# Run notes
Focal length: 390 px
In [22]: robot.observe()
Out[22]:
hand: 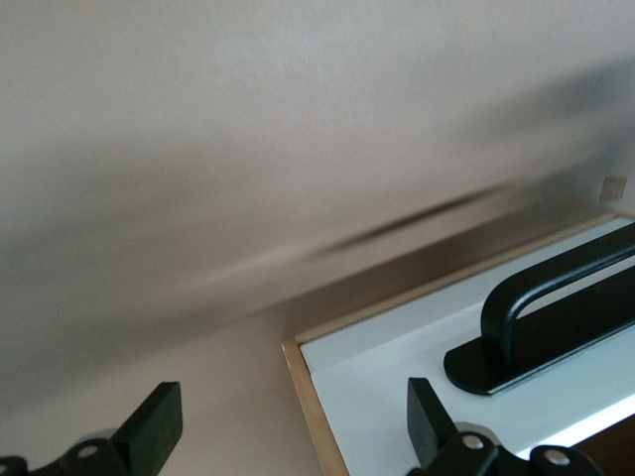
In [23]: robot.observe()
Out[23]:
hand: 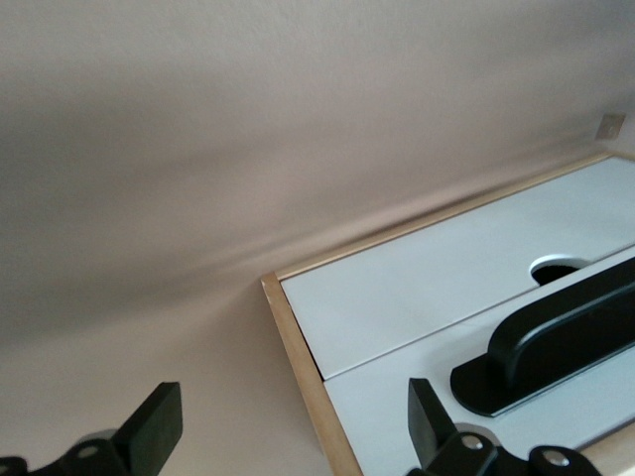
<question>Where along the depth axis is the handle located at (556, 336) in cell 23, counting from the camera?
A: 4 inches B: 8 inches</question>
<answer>B</answer>
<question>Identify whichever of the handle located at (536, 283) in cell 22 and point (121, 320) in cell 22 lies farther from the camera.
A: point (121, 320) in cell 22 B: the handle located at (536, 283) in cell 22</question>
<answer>A</answer>
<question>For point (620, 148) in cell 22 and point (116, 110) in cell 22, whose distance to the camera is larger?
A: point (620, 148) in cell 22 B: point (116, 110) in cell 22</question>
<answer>A</answer>
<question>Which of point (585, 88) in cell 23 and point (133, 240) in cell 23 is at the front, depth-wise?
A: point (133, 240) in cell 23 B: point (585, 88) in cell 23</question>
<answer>A</answer>
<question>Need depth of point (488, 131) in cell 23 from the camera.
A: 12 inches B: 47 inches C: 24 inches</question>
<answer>A</answer>
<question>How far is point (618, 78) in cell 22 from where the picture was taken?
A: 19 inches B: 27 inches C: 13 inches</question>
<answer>C</answer>
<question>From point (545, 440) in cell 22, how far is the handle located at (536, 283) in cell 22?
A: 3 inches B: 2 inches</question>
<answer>A</answer>
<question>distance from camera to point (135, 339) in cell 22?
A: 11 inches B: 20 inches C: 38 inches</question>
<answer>A</answer>
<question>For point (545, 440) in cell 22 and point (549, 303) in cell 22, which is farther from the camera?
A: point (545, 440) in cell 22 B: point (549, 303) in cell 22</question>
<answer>B</answer>
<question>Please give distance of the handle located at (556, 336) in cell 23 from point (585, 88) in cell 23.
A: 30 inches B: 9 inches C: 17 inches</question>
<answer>B</answer>
